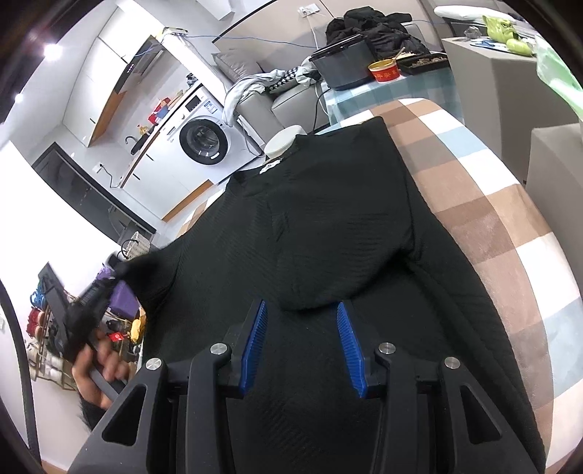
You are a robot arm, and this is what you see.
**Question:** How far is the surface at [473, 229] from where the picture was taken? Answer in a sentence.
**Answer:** The estimated depth of the surface at [473, 229] from the camera is 14.6 cm.

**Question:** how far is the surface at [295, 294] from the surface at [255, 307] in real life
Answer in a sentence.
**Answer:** The distance separating the surface at [255, 307] and the surface at [295, 294] is roughly 9.3 cm.

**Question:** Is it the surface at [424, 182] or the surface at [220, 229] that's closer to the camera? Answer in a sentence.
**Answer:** In this photo, of the surface at [424, 182] and the surface at [220, 229], the one closer to the camera is the surface at [424, 182].

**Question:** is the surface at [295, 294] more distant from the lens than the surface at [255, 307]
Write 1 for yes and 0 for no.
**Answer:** 1

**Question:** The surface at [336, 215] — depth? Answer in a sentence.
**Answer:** The range from the camera to the surface at [336, 215] is 21.9 cm.

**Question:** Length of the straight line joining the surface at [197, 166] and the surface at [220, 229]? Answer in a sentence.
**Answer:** A straight line from the surface at [197, 166] to the surface at [220, 229] would be 198.9 cm long.

